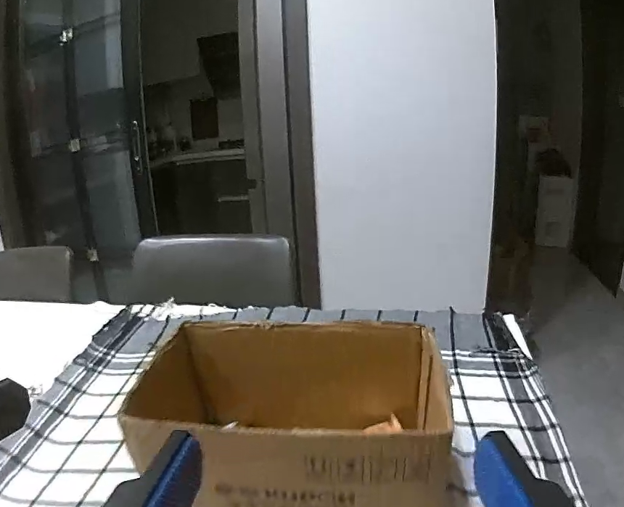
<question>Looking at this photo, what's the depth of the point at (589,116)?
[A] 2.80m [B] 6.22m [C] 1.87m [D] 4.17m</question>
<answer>A</answer>
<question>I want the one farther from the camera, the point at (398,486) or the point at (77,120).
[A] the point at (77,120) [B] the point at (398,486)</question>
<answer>A</answer>
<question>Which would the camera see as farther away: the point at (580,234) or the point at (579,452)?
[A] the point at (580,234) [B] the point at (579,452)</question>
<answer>A</answer>
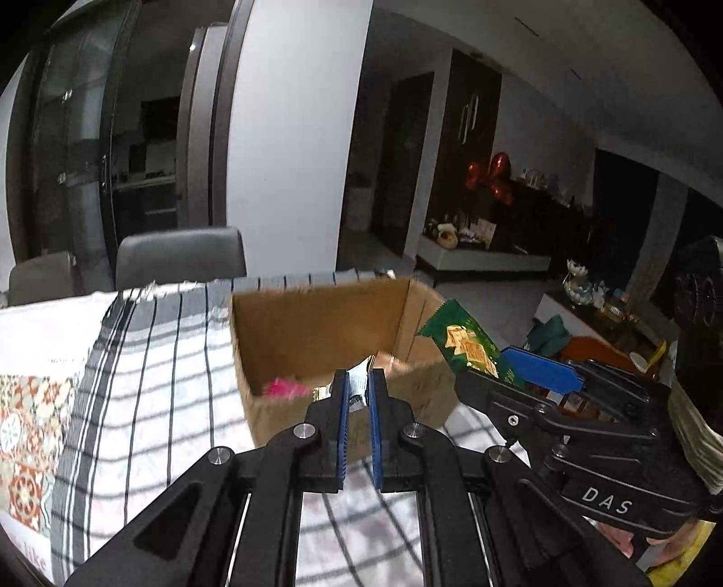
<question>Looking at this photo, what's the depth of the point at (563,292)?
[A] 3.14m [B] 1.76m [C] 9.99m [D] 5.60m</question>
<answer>B</answer>
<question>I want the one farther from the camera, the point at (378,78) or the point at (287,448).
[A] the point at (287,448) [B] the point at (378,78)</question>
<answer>B</answer>
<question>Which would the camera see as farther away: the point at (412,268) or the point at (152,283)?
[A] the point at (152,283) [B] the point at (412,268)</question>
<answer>B</answer>
